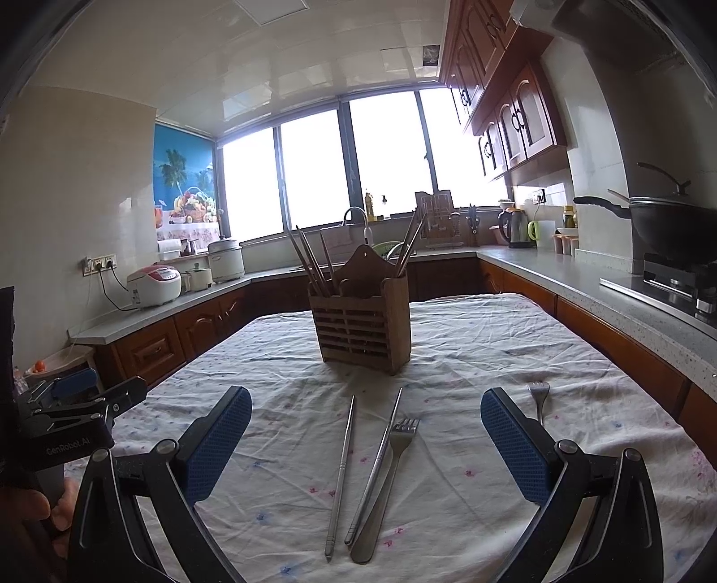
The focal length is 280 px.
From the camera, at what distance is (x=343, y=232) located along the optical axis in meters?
2.084

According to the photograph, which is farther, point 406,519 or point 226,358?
point 226,358

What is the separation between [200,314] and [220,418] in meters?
1.415

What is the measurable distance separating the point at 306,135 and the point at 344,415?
100.09 inches

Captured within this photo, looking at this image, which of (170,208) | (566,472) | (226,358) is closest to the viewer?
(566,472)

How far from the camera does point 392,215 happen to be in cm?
213.0

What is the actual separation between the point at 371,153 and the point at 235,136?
4.644ft

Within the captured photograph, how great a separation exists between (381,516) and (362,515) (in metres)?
0.015

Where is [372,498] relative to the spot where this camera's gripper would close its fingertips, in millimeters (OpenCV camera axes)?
(6, 117, 55)

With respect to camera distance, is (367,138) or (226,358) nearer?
(226,358)

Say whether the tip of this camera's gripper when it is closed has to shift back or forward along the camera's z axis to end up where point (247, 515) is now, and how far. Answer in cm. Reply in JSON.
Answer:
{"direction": "forward", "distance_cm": 3.8}

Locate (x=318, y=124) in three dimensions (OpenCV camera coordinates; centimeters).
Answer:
(-41.1, -166.4, 208.3)

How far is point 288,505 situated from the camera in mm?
182

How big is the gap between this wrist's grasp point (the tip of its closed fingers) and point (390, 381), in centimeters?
25.5

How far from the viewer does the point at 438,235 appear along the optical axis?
1.810 metres

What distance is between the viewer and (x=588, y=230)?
2.394 feet

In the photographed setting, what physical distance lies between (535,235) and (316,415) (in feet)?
4.551

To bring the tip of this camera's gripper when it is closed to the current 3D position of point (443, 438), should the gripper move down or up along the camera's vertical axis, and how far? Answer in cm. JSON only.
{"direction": "down", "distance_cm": 9.2}

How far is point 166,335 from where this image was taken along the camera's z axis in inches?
39.79

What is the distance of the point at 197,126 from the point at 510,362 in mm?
2902

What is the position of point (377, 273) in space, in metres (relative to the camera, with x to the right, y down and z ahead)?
(0.021, -0.054, 0.431)

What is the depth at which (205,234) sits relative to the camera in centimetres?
215.2

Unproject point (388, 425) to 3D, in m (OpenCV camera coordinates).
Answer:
(0.026, 0.126, 0.278)

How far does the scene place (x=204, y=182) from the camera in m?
2.096

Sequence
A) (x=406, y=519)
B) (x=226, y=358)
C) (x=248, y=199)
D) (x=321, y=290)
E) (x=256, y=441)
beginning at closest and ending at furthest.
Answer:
(x=406, y=519) → (x=256, y=441) → (x=321, y=290) → (x=226, y=358) → (x=248, y=199)

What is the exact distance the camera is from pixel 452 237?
5.890 feet

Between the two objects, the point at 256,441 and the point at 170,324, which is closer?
the point at 256,441
